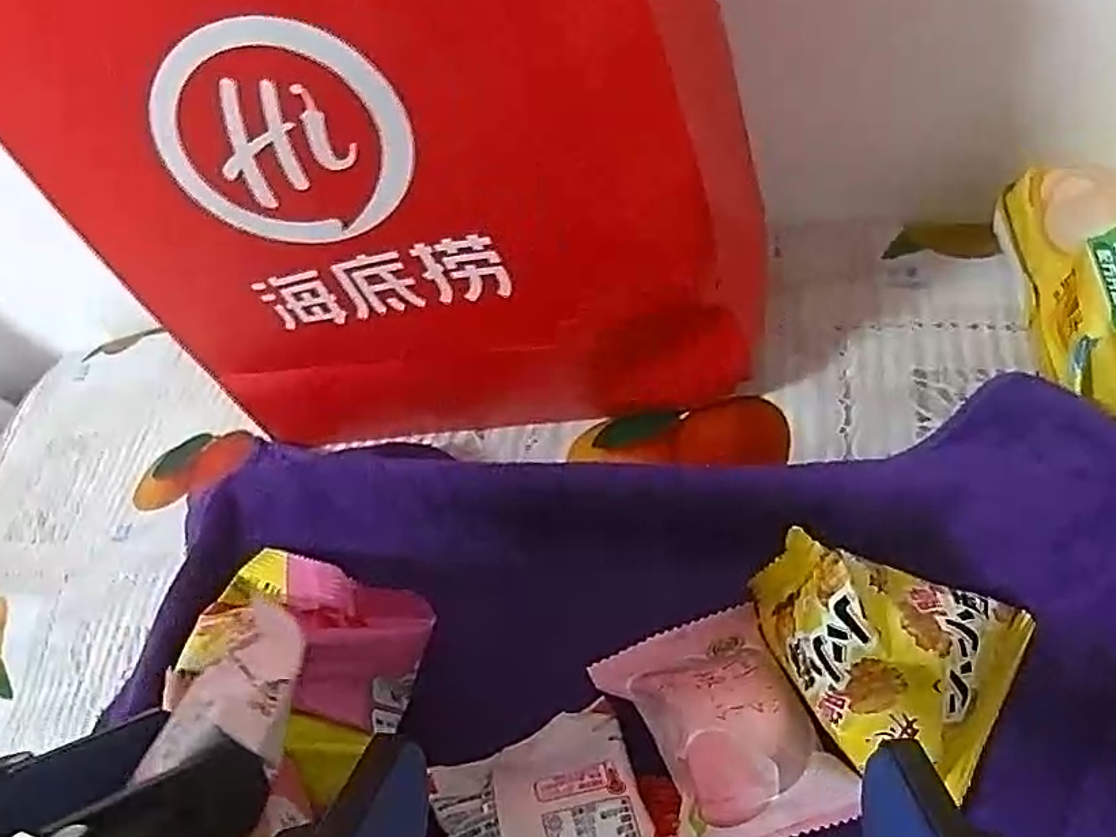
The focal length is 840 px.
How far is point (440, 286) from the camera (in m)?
0.254
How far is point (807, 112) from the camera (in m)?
0.305
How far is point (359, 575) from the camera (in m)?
0.292
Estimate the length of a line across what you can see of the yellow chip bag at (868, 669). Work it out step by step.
Physical size ≈ 4.9 cm
Edge pixels: (839, 750), (904, 571)
Size in the image = sqrt((904 - 839)^2 + (750 - 571)^2) = 190 px
